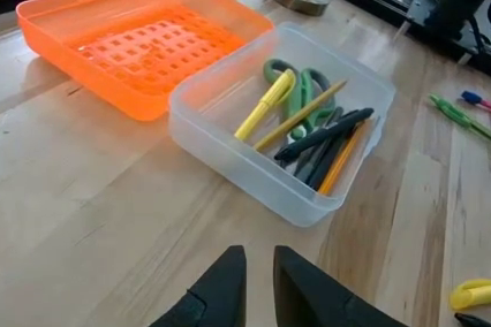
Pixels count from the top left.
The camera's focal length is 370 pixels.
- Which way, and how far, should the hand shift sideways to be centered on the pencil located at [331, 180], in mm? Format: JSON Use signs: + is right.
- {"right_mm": 64}
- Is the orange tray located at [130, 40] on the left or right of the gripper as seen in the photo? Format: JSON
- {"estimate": "left"}
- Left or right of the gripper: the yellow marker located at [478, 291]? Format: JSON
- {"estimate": "right"}
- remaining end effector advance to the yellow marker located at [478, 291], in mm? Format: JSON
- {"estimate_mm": 122}
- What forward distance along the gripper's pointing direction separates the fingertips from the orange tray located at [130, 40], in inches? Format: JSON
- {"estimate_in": 10.5}
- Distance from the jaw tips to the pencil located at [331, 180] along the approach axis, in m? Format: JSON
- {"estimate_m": 0.168}
